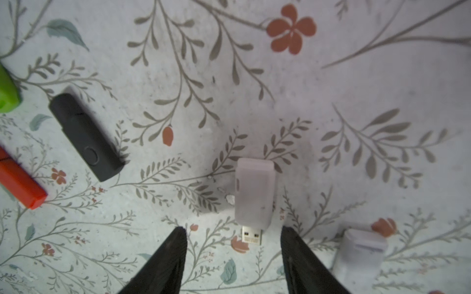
The white usb drive has a width of 22 mm.
Going straight from the loose white cover near x=360, y=251 to the floral table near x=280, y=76 covers 92 mm.
